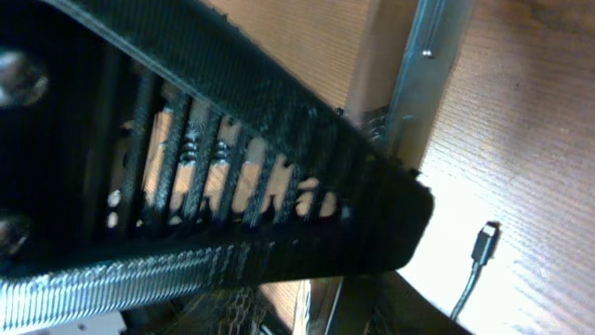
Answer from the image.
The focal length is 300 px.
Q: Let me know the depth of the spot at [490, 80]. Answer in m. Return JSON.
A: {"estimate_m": 0.206}
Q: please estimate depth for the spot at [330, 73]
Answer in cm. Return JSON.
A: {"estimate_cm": 29.2}
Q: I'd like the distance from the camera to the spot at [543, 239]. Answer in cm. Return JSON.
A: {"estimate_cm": 19.7}
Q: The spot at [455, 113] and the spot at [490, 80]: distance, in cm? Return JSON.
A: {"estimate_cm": 3.1}
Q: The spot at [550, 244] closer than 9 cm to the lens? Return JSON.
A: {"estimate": false}
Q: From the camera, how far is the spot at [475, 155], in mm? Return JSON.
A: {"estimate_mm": 218}
